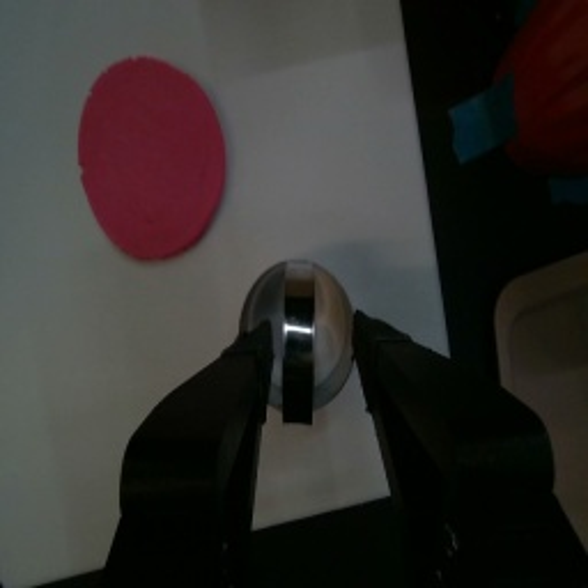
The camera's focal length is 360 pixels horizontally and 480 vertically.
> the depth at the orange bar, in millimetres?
not in frame
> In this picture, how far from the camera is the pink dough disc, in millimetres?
188 millimetres
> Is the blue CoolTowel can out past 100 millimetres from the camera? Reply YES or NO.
not visible
